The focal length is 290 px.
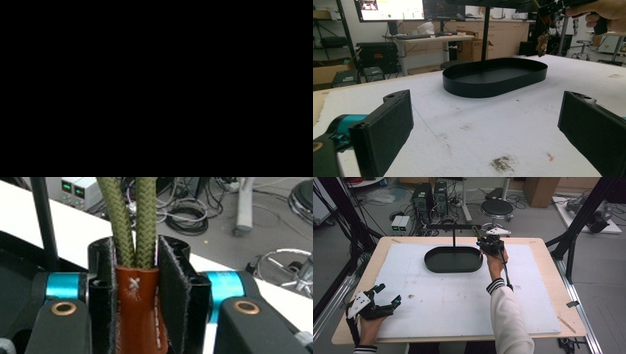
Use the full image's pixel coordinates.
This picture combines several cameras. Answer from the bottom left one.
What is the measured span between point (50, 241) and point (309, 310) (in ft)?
0.930

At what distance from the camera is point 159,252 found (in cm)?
9.1

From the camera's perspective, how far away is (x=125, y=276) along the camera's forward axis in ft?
0.281

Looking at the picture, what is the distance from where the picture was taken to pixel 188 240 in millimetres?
1461

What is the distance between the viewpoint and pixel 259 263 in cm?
130.3

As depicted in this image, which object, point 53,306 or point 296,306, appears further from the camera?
point 296,306

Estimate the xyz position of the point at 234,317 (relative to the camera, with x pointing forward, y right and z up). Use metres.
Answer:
(0.067, 0.016, -0.011)

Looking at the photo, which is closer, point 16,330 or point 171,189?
point 16,330

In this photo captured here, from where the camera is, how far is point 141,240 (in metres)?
0.086

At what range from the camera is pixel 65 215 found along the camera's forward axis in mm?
404

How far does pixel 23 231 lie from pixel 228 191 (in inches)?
65.58

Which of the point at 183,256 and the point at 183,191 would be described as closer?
the point at 183,256

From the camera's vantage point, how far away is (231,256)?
1422 mm

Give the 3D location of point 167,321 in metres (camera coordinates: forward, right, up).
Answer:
(0.084, 0.003, -0.015)

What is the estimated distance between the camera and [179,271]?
0.077 metres

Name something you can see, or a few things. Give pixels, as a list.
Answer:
- keychain strap (120,192)

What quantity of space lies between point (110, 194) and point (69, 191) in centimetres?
143.6

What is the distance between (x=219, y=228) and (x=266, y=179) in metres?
0.745
